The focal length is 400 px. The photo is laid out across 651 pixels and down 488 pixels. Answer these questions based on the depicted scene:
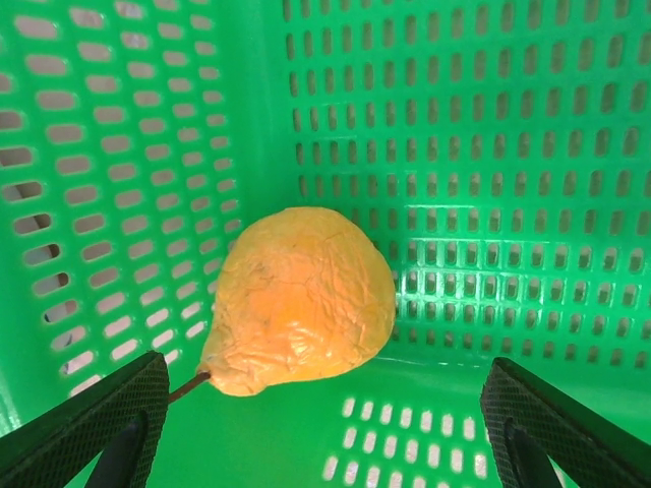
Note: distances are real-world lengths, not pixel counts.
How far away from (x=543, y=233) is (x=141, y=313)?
125 mm

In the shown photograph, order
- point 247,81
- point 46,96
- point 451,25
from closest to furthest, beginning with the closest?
point 46,96 < point 451,25 < point 247,81

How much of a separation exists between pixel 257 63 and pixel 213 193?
47mm

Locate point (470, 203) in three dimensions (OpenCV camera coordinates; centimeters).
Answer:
(4.8, -1.2, 13.0)

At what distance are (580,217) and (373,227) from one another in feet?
0.210

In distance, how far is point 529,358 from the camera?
141 mm

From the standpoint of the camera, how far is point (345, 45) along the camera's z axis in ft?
0.415

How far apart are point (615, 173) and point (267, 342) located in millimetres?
112

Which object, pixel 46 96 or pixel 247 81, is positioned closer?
pixel 46 96

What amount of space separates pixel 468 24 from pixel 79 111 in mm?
106

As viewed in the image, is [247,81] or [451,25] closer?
[451,25]

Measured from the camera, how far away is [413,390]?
15.0cm

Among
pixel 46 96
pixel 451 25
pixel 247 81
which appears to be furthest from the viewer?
pixel 247 81

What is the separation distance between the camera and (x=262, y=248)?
12.7 cm

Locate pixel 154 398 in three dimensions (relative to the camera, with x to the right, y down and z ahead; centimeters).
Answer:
(-3.5, 3.2, 8.2)

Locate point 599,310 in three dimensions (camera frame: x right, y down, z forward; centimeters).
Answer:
(8.9, 2.2, 12.8)

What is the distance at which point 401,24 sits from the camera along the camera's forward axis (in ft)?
0.391

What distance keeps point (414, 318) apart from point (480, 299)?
25mm

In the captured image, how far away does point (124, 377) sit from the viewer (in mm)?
74

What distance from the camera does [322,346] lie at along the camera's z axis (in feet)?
0.391

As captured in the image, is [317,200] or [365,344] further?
[317,200]

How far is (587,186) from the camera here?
11.7 centimetres

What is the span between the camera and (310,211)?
0.134 metres
